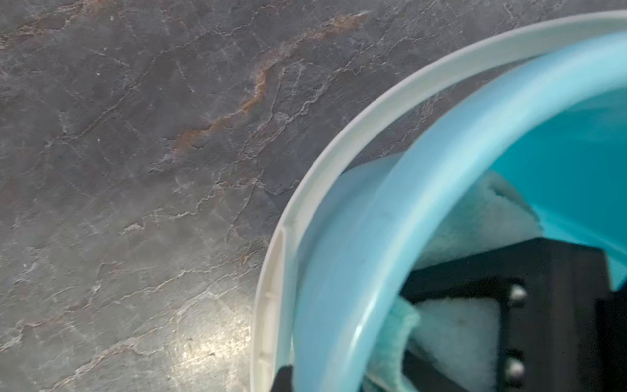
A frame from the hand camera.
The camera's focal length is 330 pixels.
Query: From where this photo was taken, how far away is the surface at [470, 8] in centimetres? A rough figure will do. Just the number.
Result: 28
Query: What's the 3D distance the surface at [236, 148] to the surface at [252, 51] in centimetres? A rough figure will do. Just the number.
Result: 6
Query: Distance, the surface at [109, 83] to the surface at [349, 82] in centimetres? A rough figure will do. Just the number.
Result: 17
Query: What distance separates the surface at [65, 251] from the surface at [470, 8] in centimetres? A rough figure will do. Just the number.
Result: 35
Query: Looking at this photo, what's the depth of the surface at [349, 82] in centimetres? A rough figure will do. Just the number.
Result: 25
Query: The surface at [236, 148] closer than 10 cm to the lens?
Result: No
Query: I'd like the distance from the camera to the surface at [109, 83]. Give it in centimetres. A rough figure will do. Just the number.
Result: 21
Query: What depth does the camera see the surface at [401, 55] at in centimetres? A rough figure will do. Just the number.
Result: 26
